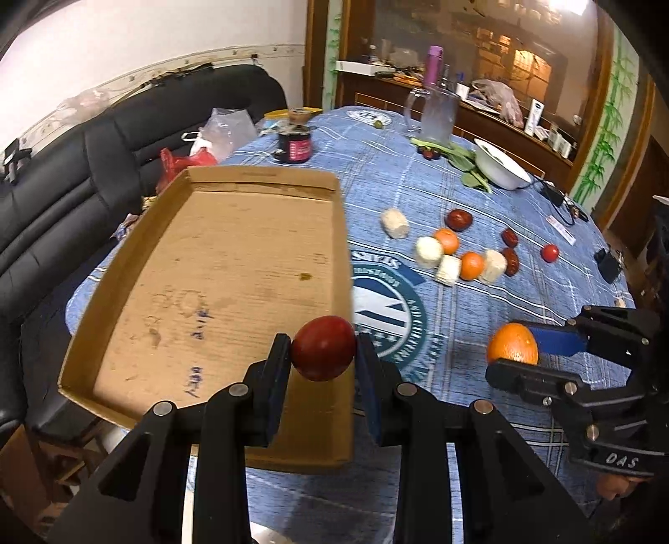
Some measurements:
Prompt: Between the spot at pixel column 397, row 347 and the spot at pixel column 223, row 129, which is further from where the shot was taken?
A) the spot at pixel column 397, row 347 B) the spot at pixel column 223, row 129
Response: B)

Prompt: Is the distance from the camera to the spot at pixel column 233, row 183 smaller than the distance from the camera to the spot at pixel column 159, row 305?
A) No B) Yes
Response: A)

Prompt: Can you tell how far the spot at pixel column 133, row 263 is from the camera?
A) 0.203 m B) 0.422 m
Response: A)

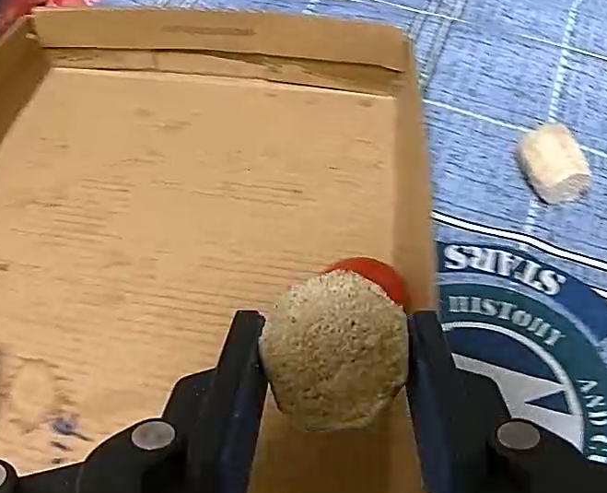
Prompt: Between the spot at pixel column 49, row 299 and the spot at pixel column 521, row 442, which is further from where the shot was taken?
A) the spot at pixel column 49, row 299 B) the spot at pixel column 521, row 442
Response: A)

Prompt: Is the distance from the camera to the spot at pixel column 11, row 200 smaller than the distance from the camera to the spot at pixel column 83, row 429?
A) No B) Yes
Response: A)

Prompt: Can you tell how far the spot at pixel column 138, row 466 is from the camera?
A) 0.038 m B) 0.019 m C) 0.010 m D) 0.075 m
Response: D)

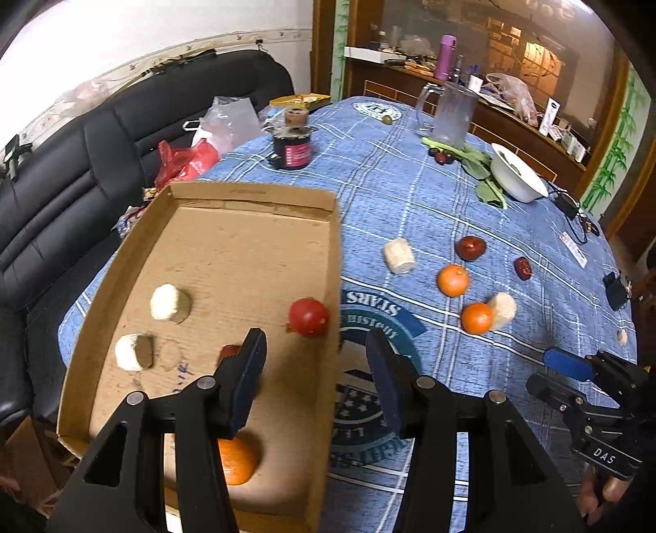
Prompt: Between the spot at pixel column 356, row 369 and the spot at pixel column 148, row 408, which is further from where the shot was taken?
A) the spot at pixel column 148, row 408 B) the spot at pixel column 356, row 369
Response: B)

Prompt: Is the distance from the camera to the spot at pixel column 316, row 410 smaller than the distance from the camera to the spot at pixel column 308, row 342?
A) No B) Yes
Response: B)

Prompt: Can you tell how far the spot at pixel column 210, row 162 is from the camera?
A) 0.299 m B) 0.654 m C) 0.442 m
Response: B)

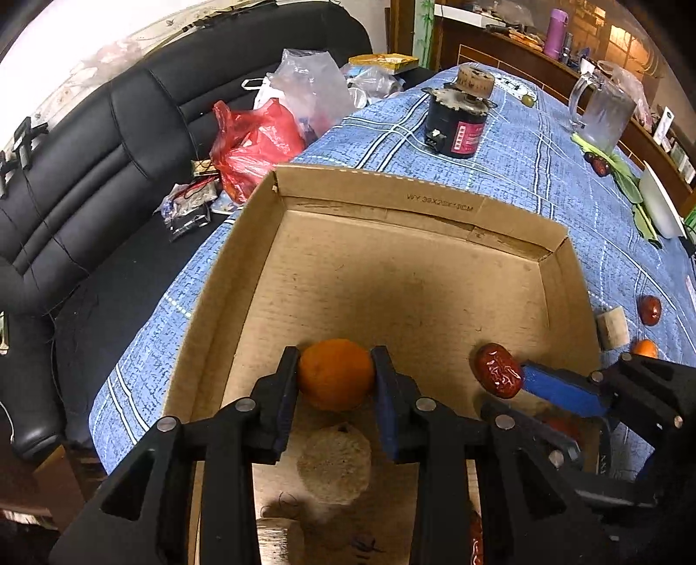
Prompt: Between the spot at pixel column 336, row 477 and the spot at pixel column 375, row 442, which is further from where the shot was taken?
A) the spot at pixel column 336, row 477 B) the spot at pixel column 375, row 442
Response: B)

Prompt: Is the distance from the camera to the spot at pixel column 371, row 180 smaller than the distance from the camera to the spot at pixel column 151, row 213?
A) Yes B) No
Response: A)

Prompt: Can you tell how far the spot at pixel column 142, row 391 is from the camera?
A) 0.119 m B) 0.243 m
Response: A)

